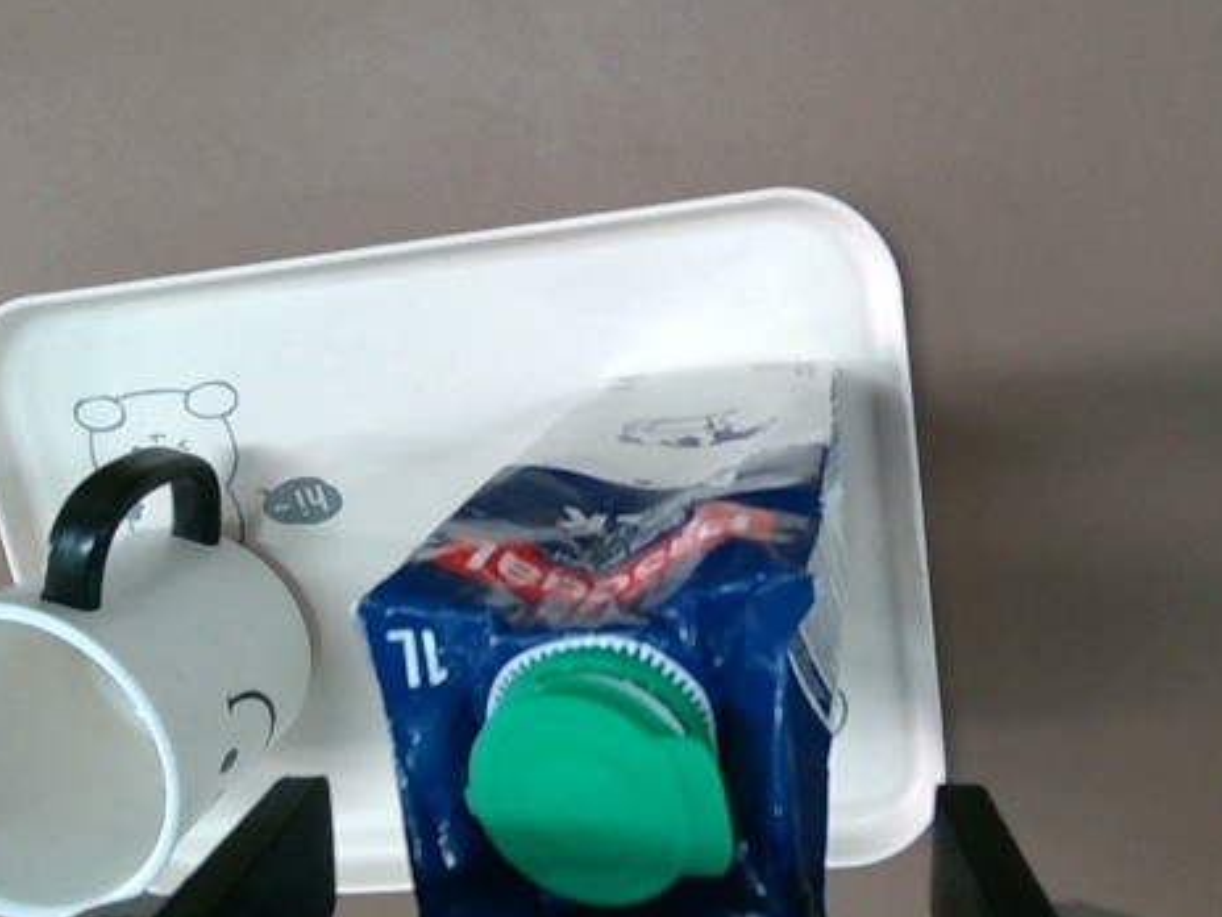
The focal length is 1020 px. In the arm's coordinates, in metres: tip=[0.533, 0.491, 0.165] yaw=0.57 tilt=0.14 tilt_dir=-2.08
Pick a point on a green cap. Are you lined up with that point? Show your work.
Green cap: at (593, 776)
Where the gripper would land: (642, 810)
Gap right in the image ≈ 0.001 m
Gap up in the image ≈ 0.026 m
Image right, in the arm's axes = (cos(yaw), sin(yaw)) = (cos(0.57), sin(0.57)) = (0.842, 0.540)
Image up, in the arm's axes = (-sin(yaw), cos(yaw)) = (-0.540, 0.842)
Move = gap right × image right + gap up × image up = 0.001 × (0.842, 0.540) + 0.026 × (-0.540, 0.842) = (-0.013, 0.022) m
Goal = tip + move = (0.533, 0.491) + (-0.013, 0.022) = (0.520, 0.513) m
Distance to move = √((-0.013)² + 0.022²) = 0.026 m
Lined up (within 0.02 m)? 0.026 ≥ 0.02, so no
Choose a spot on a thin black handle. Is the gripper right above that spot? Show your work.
Thin black handle: at (90, 515)
Where the gripper would land: (642, 810)
Gap right in the image ≈ -0.163 m
Gap up in the image ≈ 0.024 m
Image right, in the arm's axes = (cos(yaw), sin(yaw)) = (cos(0.57), sin(0.57)) = (0.842, 0.540)
Image up, in the arm's axes = (-sin(yaw), cos(yaw)) = (-0.540, 0.842)
Move = gap right × image right + gap up × image up = -0.163 × (0.842, 0.540) + 0.024 × (-0.540, 0.842) = (-0.150, -0.068) m
Goal = tip + move = (0.533, 0.491) + (-0.150, -0.068) = (0.383, 0.423) m
Distance to move = √((-0.150)² + (-0.068)²) = 0.165 m
Lined up (within 0.02 m)? 0.165 ≥ 0.02, so no
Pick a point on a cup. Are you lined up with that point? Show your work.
Cup: at (51, 731)
Where the gripper would land: (642, 810)
Gap right in the image ≈ -0.215 m
Gap up in the image ≈ -0.057 m, ignoring height (the point only appears above the landing spot because of the viewpoint)
Image right, in the arm's axes = (cos(yaw), sin(yaw)) = (cos(0.57), sin(0.57)) = (0.842, 0.540)
Image up, in the arm's axes = (-sin(yaw), cos(yaw)) = (-0.540, 0.842)
Move = gap right × image right + gap up × image up = -0.215 × (0.842, 0.540) + (-0.057) × (-0.540, 0.842) = (-0.150, -0.164) m
Goal = tip + move = (0.533, 0.491) + (-0.150, -0.164) = (0.383, 0.327) m
Distance to move = √((-0.150)² + (-0.164)²) = 0.222 m
Lined up (within 0.02 m)? 0.222 ≥ 0.02, so no
